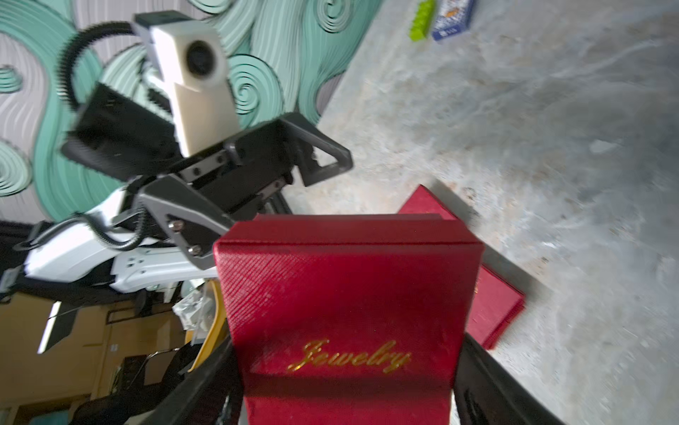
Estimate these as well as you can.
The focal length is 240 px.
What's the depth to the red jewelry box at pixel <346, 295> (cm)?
It's about 6.6 centimeters away.
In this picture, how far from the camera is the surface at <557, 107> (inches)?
It's roughly 11.7 inches from the lens.
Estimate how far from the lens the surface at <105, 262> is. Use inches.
I'd estimate 14.3 inches.
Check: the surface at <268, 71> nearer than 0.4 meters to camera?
no
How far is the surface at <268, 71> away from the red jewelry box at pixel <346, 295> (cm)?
I get 66.1 centimeters.
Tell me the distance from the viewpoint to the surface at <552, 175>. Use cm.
28.4 centimeters, roughly.
